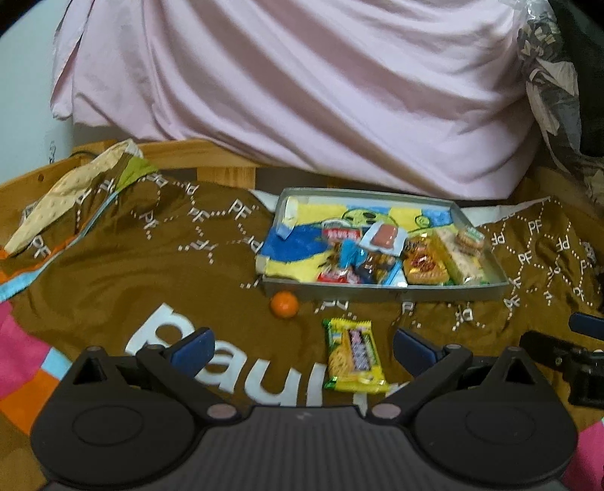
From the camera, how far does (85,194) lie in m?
0.277

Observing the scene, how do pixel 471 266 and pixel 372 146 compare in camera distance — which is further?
pixel 372 146

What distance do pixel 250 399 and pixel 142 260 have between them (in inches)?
7.86

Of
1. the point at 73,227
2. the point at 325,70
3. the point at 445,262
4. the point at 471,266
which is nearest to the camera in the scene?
the point at 73,227

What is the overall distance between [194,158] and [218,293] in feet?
1.062

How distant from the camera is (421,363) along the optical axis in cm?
10.8

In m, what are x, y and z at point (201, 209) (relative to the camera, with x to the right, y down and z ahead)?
(-0.158, -0.080, 0.402)

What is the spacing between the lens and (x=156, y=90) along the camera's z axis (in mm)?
432

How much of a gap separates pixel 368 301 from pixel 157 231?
29.6 cm

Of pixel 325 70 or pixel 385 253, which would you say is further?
pixel 325 70

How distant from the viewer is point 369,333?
30.0 cm

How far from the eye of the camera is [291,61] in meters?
0.405

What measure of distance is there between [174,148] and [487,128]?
2.301ft

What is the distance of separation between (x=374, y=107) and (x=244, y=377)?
514 millimetres

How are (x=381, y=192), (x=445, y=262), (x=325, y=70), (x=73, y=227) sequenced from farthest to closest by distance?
(x=381, y=192) > (x=325, y=70) > (x=445, y=262) > (x=73, y=227)

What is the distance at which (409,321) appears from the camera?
1.081ft

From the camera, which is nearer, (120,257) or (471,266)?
(120,257)

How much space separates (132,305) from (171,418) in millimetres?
227

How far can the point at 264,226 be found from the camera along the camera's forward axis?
17.53 inches

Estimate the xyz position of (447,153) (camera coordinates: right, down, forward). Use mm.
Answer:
(304, -229, 505)

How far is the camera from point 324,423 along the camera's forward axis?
5.3cm

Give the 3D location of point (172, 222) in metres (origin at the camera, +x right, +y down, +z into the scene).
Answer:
(-0.188, -0.056, 0.366)

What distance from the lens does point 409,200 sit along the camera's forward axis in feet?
1.705
